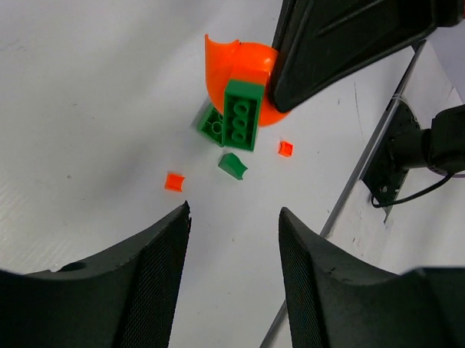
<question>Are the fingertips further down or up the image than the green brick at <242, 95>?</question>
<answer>down</answer>
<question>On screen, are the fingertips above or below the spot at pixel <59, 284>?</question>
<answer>above</answer>
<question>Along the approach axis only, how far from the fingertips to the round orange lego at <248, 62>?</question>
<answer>approximately 0.040 meters</answer>
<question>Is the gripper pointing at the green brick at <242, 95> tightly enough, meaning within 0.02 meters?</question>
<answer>no</answer>
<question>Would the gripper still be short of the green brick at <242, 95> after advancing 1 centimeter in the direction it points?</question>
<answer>yes</answer>
